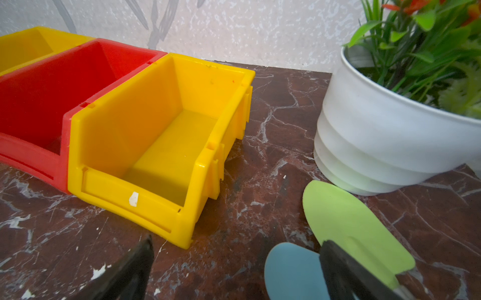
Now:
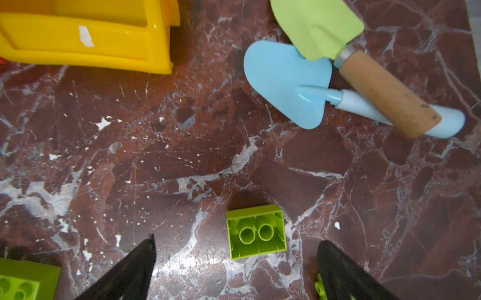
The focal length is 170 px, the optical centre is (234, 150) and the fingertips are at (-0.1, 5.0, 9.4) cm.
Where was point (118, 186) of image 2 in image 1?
out of view
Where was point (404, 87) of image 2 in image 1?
out of view
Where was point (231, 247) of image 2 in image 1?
out of view
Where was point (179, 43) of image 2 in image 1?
[210, 213]
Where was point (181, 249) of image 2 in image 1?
out of view
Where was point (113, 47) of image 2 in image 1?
[149, 212]
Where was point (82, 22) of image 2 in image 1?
[137, 189]
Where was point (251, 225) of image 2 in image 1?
out of view
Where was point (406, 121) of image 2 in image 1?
out of view
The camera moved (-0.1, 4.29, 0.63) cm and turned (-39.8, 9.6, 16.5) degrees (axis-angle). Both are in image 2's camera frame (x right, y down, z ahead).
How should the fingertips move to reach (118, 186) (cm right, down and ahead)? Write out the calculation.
Match in image 1: out of view, so can't triangulate
Estimated depth ≈ 15.5 cm
Right of the camera ≈ -10.5 cm
Down from the camera ≈ 3.1 cm
Offset = (right, down, depth) - fingertips = (-10.5, 3.1, 15.5) - (-0.1, 5.0, 9.4) = (-10.4, -1.9, 6.1) cm
Between the fingers? no
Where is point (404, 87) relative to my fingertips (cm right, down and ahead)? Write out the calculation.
Match in image 1: out of view, so can't triangulate
Estimated depth ≈ 13.2 cm
Right of the camera ≈ 13.3 cm
Down from the camera ≈ -4.6 cm
Offset = (right, down, depth) - fingertips = (13.3, -4.6, 13.2) - (-0.1, 5.0, 9.4) = (13.4, -9.6, 3.8) cm
Between the fingers? no
